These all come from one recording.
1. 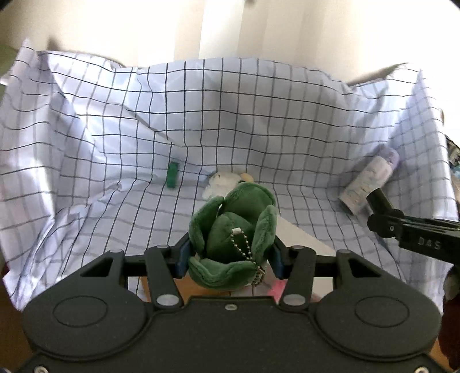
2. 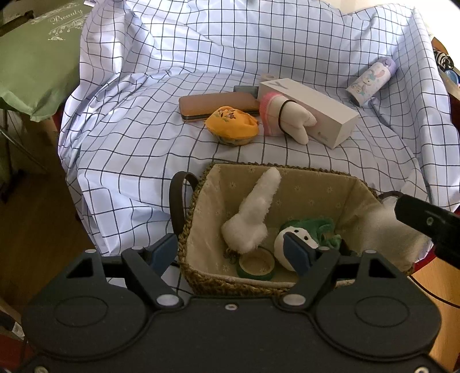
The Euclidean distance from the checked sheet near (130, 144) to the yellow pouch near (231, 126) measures 6.8 in.
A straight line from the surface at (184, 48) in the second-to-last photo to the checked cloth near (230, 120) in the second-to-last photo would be 7.1 in long.
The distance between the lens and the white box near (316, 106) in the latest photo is 12.5 in.
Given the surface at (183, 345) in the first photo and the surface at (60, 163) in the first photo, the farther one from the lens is the surface at (60, 163) in the first photo.
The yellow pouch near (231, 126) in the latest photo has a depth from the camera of 11.1 in.
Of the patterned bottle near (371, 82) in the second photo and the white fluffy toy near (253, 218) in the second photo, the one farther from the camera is the patterned bottle.
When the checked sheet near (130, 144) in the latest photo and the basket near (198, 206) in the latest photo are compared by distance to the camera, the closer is the basket.
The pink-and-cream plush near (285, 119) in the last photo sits 11.3 in from the camera.
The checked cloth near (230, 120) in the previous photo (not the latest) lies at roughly 15.8 in from the camera.
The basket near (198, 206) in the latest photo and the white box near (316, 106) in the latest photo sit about 10.0 in from each other.
